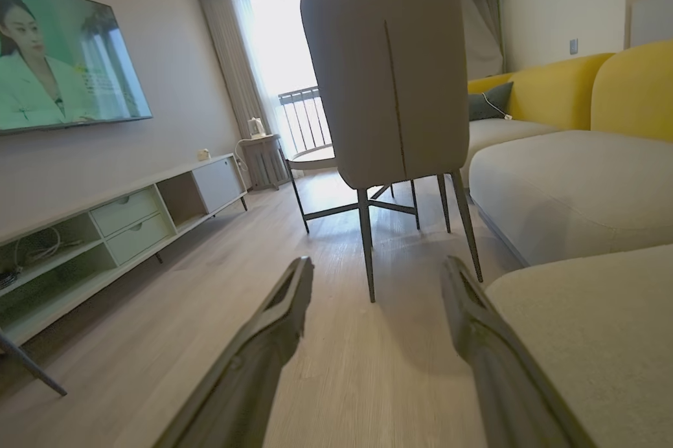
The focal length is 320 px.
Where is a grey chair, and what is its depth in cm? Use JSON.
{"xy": [388, 79], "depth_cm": 84.0}
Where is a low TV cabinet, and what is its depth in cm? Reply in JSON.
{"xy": [89, 227], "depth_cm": 144.4}
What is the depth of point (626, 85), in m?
1.33
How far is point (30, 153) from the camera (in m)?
1.57
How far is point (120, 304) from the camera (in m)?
1.59
